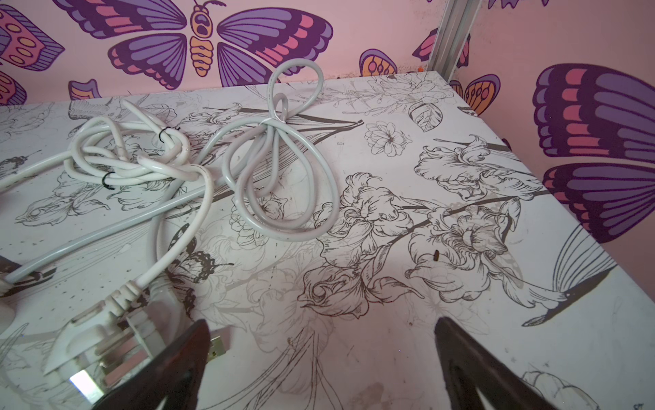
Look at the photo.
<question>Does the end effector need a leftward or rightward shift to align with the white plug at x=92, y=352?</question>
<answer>Left.</answer>
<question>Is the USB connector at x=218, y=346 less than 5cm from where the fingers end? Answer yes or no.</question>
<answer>No</answer>
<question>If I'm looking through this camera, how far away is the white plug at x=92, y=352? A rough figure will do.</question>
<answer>Somewhere near 13cm.</answer>
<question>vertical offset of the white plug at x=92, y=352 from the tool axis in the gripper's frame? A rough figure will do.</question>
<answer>Around 4cm down, I think.</answer>
